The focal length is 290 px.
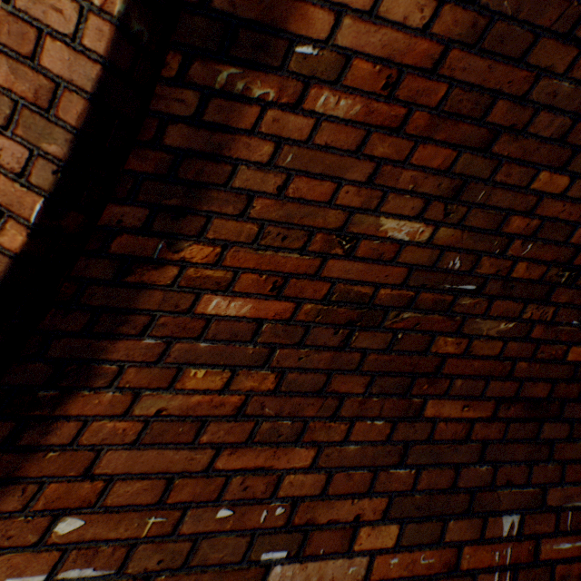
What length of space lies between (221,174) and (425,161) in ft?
2.32

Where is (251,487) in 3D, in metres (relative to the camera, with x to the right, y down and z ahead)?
(-0.13, 0.65, 0.96)

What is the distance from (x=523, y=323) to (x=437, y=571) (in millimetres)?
1000

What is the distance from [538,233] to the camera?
1190 mm

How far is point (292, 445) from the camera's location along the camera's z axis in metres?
1.01

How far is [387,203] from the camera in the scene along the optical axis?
1.04 m

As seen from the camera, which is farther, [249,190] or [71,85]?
[249,190]

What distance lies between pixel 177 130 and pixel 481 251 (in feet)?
3.90

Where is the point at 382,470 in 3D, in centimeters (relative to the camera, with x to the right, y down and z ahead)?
(34, 66, 106)

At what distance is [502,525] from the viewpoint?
1.11m

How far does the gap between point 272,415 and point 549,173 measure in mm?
1380

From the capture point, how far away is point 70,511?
836 mm

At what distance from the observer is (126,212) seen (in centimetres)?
90

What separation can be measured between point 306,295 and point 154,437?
2.22ft

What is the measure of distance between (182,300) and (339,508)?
891mm

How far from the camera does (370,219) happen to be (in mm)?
1049

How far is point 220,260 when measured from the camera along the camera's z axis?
979 mm

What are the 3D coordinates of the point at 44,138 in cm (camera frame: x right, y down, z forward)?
(-58, -36, 69)

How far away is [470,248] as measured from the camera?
1.15 metres

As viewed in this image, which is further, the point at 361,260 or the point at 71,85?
the point at 361,260
